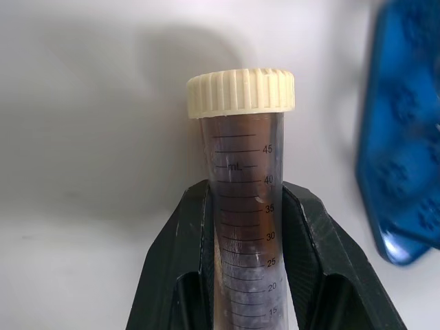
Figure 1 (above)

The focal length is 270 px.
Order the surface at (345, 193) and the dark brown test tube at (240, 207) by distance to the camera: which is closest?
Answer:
the dark brown test tube at (240, 207)
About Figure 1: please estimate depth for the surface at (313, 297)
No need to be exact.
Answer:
6 cm or so.
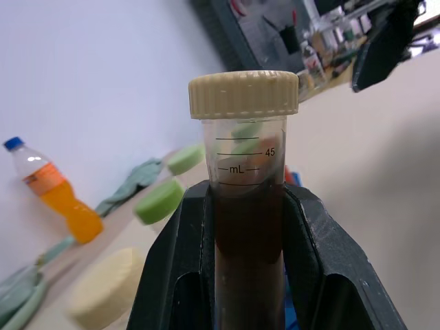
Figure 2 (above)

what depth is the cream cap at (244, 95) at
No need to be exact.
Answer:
I'd estimate 7 cm.
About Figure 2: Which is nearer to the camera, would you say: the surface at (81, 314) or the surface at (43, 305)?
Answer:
The surface at (81, 314), it seems.
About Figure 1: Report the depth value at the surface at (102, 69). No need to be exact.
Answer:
The depth is 9 cm.
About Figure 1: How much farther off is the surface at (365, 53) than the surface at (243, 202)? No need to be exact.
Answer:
It's 4 cm farther away.
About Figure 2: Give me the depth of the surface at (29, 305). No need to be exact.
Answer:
39 cm.
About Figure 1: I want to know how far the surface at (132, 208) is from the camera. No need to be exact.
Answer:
About 10 cm from the camera.
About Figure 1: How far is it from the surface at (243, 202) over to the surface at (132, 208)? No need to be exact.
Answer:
The distance is about 4 cm.
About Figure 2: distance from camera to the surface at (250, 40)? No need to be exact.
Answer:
It's 117 cm away.
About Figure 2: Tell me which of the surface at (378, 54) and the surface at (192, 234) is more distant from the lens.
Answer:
The farther one is the surface at (378, 54).
